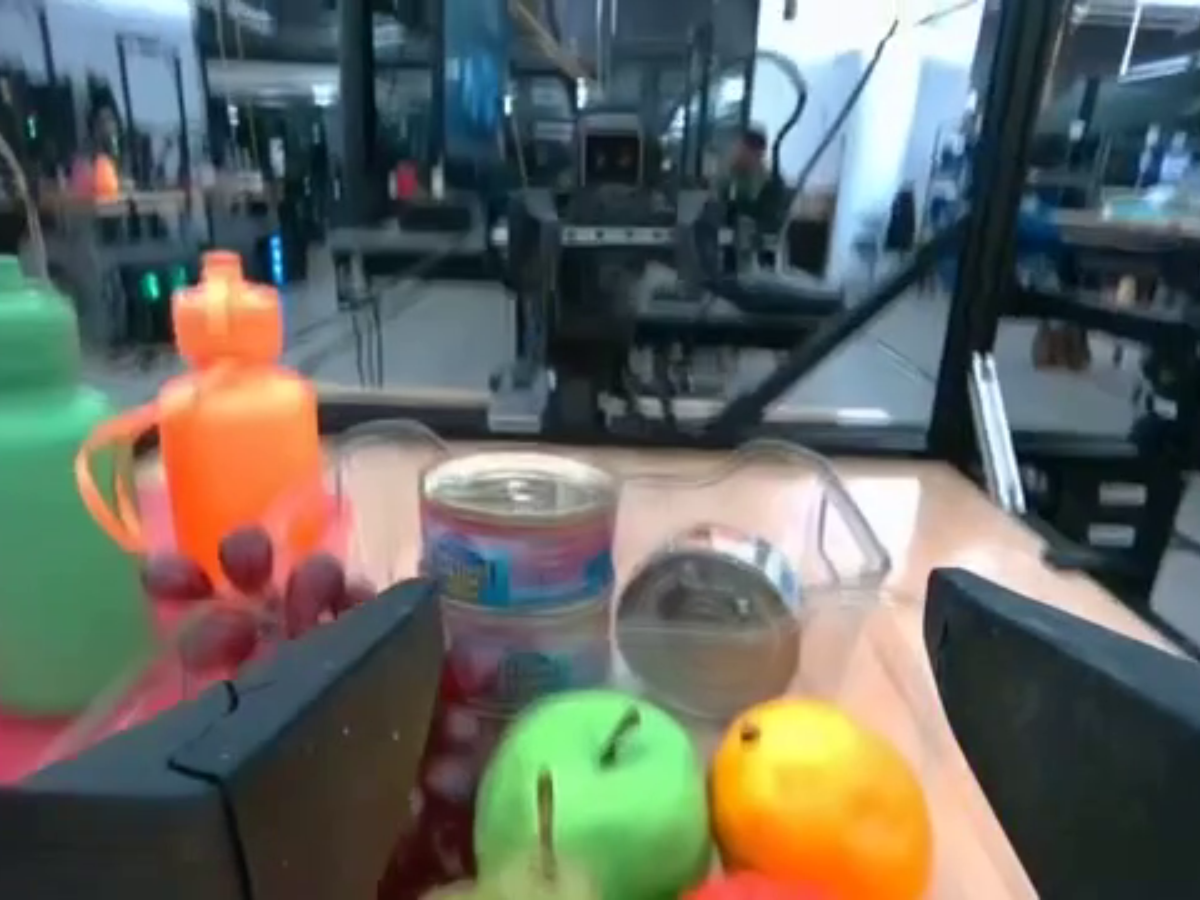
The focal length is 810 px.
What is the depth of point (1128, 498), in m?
0.776
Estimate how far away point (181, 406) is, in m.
0.368
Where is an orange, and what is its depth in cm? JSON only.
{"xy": [816, 798], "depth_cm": 24.2}
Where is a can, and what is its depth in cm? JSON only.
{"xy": [711, 598], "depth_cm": 37.1}
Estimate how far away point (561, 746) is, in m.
0.255
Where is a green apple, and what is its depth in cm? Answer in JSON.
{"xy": [601, 738], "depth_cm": 26.1}
